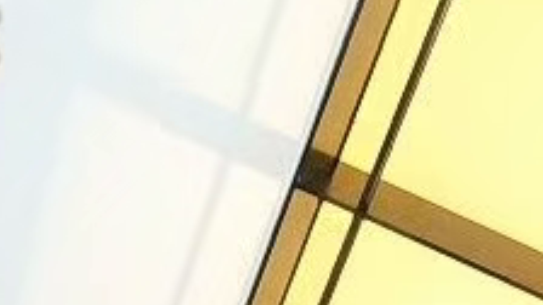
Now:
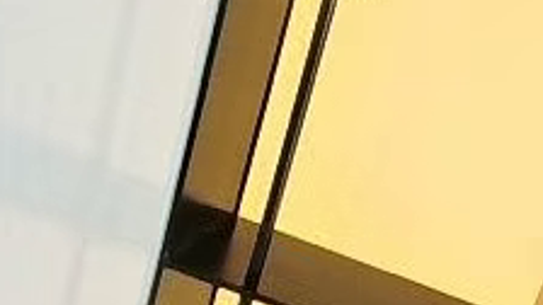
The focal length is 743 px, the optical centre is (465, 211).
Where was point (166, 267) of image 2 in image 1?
[296, 188]
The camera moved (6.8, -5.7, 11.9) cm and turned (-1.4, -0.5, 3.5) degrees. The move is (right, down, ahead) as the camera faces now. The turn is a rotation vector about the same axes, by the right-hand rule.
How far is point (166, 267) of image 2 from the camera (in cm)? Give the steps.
Match in image 1: (296, 188)
Lens distortion: small
Without the rotation = (296, 188) rotated by (1.4, 0.5, -3.5) degrees = (301, 180)
Shift in x = 301 - 166 = 135 px
Pixels from centre = 301 - 465 = -164 px
Depth = (focal length * move right - pixels from centre * move ahead) / shift = (743 * 6.8 - (-164) * 11.9) / 135 = (5052.4 - (-1951.6)) / 135 = 7004 / 135 = 51.9 cm
